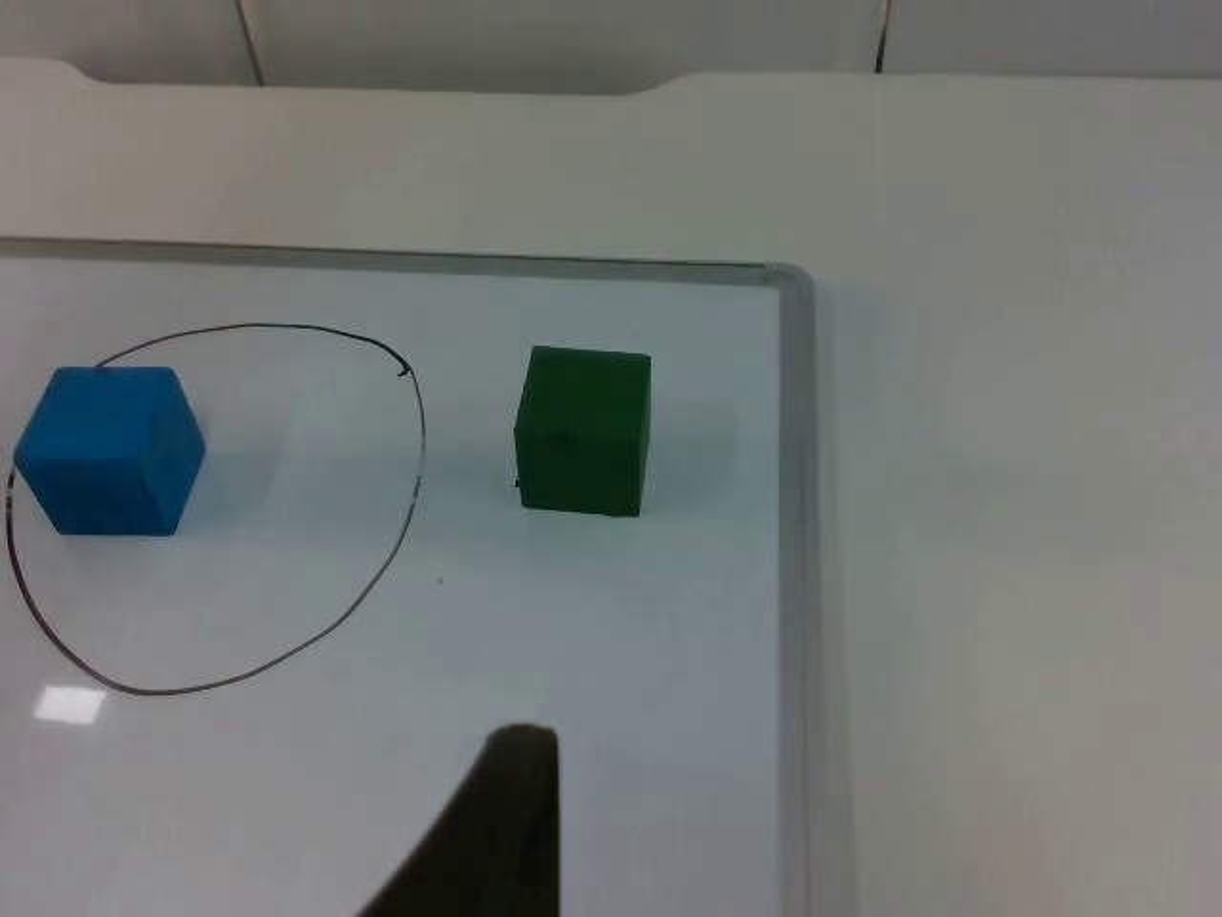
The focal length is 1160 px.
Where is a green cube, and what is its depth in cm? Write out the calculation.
Pixel: (583, 428)
Endpoints: (574, 511), (589, 351)
Apparent size = sqrt((589 - 574)^2 + (511 - 351)^2) = 161 px
Physical size ≈ 6.6 cm
Depth = focal length * physical size / apparent size = 1160 * 6.6 / 161 = 47.6 cm
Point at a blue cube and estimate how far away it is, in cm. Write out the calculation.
Pixel: (109, 449)
Endpoints: (109, 367), (109, 535)
Apparent size = 535 - 367 = 168 px
Physical size ≈ 6.9 cm
Depth = focal length * physical size / apparent size = 1160 * 6.9 / 168 = 47.6 cm
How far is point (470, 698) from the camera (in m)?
0.431
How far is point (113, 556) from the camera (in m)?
0.481
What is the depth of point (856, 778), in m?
0.407
